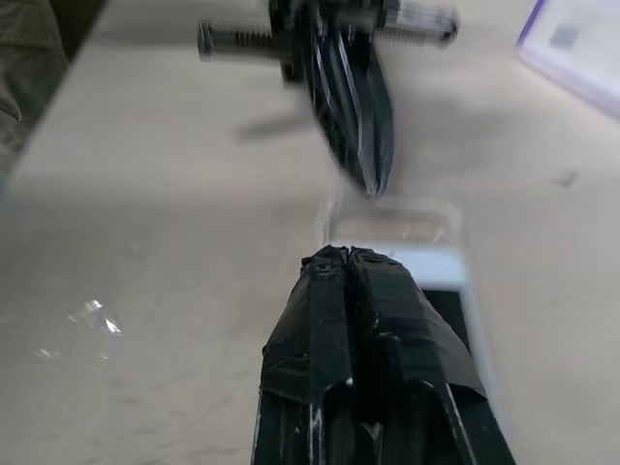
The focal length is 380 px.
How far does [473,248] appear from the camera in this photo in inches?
6.25

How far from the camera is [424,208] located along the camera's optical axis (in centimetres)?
16.9

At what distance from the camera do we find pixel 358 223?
16.4 cm

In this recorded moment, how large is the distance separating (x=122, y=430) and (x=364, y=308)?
0.100 metres

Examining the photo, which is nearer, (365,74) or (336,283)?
(336,283)

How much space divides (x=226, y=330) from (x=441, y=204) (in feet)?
0.350

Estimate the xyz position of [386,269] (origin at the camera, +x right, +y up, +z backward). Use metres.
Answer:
(0.016, -0.008, -0.078)

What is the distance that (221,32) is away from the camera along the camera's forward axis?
0.167 meters

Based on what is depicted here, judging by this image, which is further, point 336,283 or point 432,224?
point 432,224

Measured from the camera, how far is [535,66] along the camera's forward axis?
238mm

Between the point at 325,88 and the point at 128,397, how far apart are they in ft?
0.443

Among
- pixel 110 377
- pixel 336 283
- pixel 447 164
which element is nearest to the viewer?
pixel 336 283

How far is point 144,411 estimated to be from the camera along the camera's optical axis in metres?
0.124

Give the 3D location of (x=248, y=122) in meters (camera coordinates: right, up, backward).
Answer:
(-0.029, 0.057, -0.198)

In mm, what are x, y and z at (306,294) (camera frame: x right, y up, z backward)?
(0, -12, -71)

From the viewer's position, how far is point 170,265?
0.510 ft

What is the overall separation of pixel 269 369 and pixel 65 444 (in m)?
0.101

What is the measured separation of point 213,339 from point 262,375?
8.2cm

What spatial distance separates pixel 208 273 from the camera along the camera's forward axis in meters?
0.154

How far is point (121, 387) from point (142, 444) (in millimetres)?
21

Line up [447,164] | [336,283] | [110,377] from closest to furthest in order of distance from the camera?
[336,283] < [110,377] < [447,164]

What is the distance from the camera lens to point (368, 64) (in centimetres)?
15.9

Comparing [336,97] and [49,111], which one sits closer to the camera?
[336,97]
